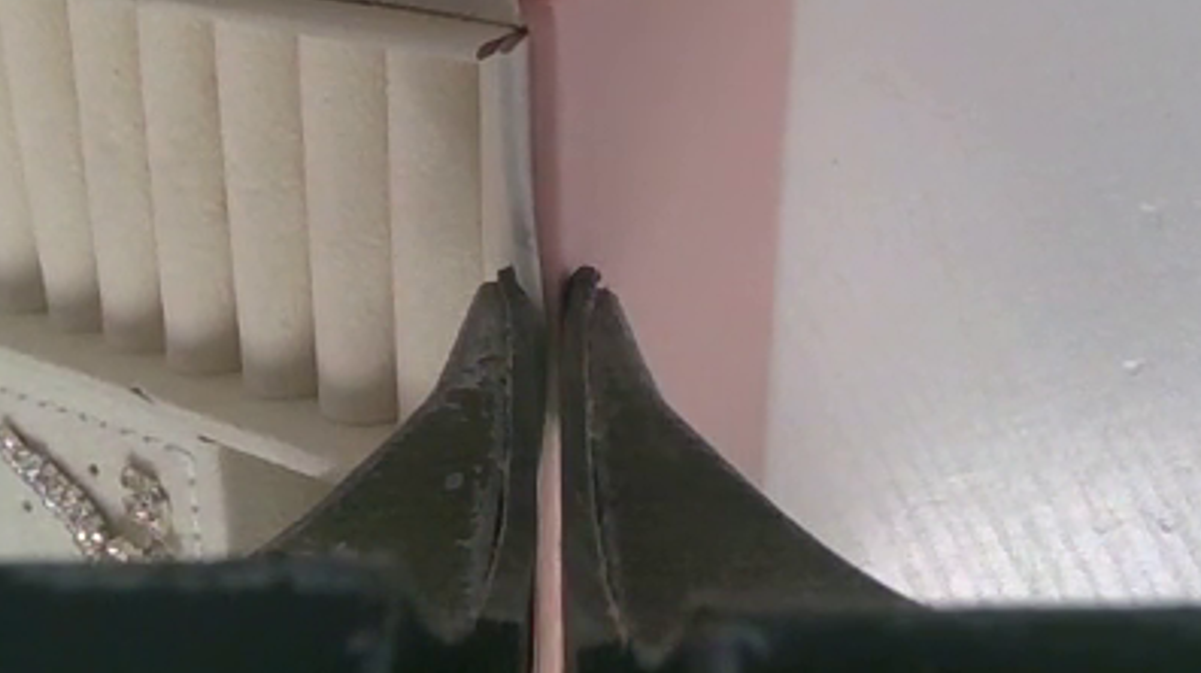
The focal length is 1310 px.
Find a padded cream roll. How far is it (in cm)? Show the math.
Location: (183, 134)
Endpoints: (174, 11), (203, 371)
Apparent size = √((203 − 174)² + (371 − 11)²) = 361 px
True size ≈ 5.2 cm
Depth = focal length × true size ÷ apparent size = 1310 × 5.2 ÷ 361 = 18.9 cm
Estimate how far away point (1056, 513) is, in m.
0.206
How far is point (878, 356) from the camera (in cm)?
21.3
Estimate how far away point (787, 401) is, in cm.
22.3
